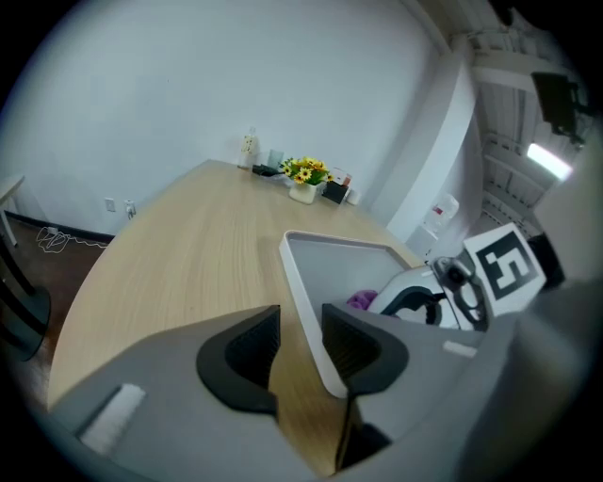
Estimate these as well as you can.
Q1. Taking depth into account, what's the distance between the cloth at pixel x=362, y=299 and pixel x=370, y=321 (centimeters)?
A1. Somewhere around 11 centimeters.

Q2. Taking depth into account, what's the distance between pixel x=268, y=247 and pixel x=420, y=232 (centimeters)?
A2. Somewhere around 195 centimeters.

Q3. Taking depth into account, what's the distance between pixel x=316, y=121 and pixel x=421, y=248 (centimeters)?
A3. Somewhere around 178 centimeters.

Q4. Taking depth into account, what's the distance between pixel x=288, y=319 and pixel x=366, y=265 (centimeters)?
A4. Somewhere around 23 centimeters.

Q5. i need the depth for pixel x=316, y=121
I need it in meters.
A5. I'd estimate 0.68 meters.

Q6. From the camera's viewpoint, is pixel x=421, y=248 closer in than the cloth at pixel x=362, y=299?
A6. no

